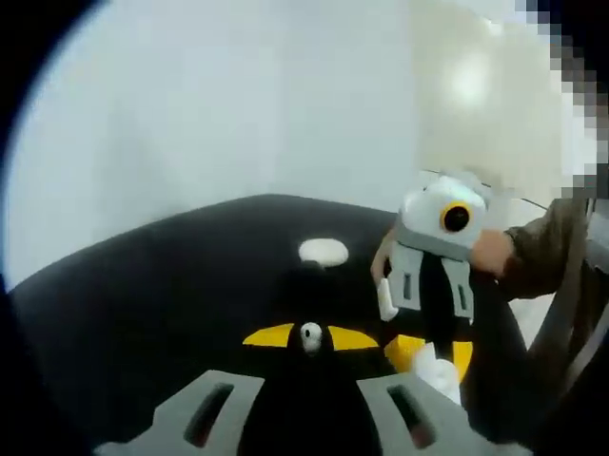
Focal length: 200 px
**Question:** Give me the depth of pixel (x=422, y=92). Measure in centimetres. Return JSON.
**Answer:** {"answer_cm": 42.6}

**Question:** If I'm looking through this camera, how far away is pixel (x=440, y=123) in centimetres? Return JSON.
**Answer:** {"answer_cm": 43.8}

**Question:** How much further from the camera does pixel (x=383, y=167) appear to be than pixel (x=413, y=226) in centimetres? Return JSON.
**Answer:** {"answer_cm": 42.6}

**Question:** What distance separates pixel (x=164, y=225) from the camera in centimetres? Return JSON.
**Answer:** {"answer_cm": 36.5}

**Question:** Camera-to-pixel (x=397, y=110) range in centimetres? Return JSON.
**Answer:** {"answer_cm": 48.9}

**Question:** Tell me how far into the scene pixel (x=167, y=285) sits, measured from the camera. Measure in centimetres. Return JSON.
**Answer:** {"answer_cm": 18.5}

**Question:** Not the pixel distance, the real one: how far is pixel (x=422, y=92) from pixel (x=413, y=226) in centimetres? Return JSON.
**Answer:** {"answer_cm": 56.2}

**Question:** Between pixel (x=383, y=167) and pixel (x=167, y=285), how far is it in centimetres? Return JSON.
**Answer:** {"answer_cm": 61.2}

